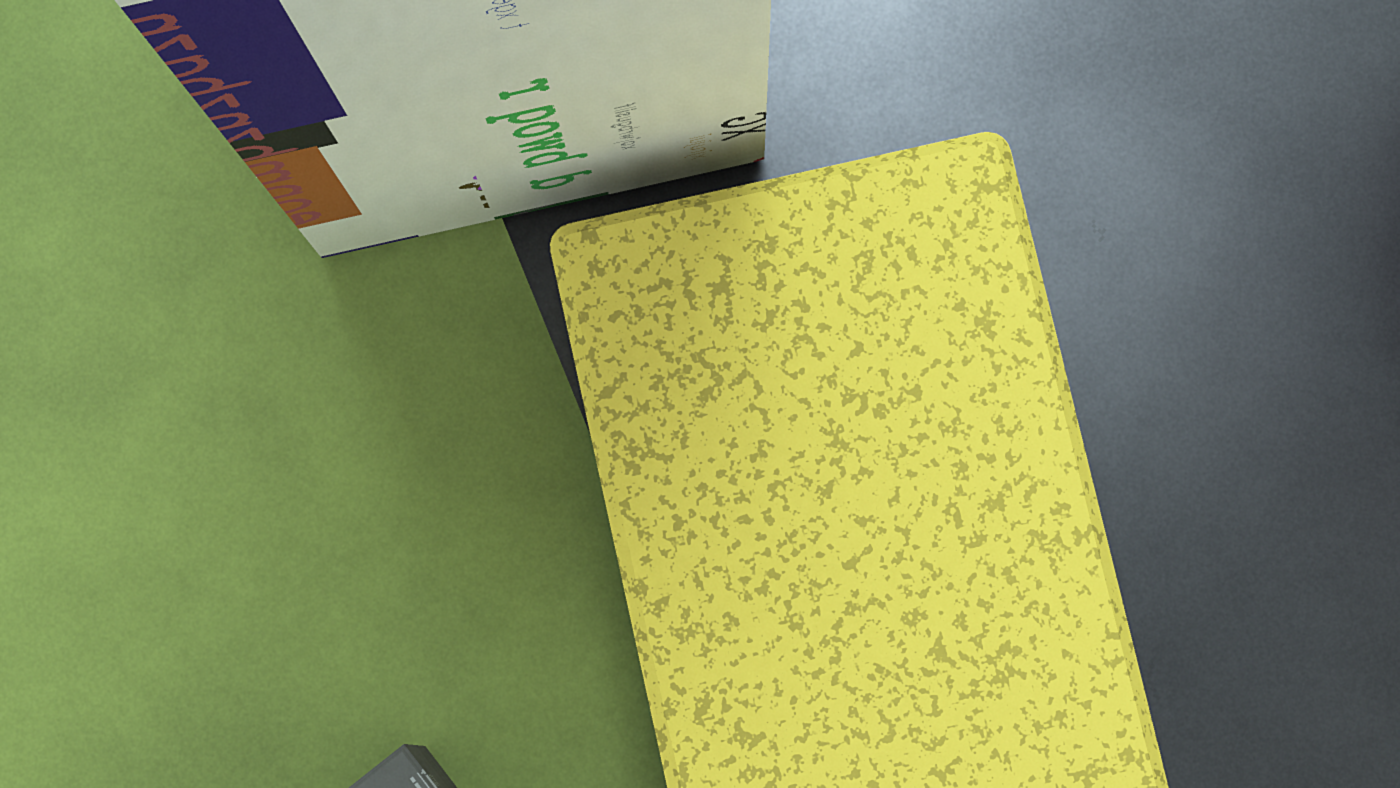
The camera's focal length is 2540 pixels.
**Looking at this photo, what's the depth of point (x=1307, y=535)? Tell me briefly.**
Around 39.0 centimetres.

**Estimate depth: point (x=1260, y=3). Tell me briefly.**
I'd say 40.3 centimetres.

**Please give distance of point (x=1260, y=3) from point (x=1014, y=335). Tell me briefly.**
That's roughly 7.7 centimetres.

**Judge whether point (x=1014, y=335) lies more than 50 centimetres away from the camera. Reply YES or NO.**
NO.

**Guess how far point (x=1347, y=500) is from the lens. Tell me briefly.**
Around 39.1 centimetres.

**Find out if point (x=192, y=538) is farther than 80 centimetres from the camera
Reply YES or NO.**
NO.

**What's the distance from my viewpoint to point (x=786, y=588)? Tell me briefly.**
About 36.4 centimetres.

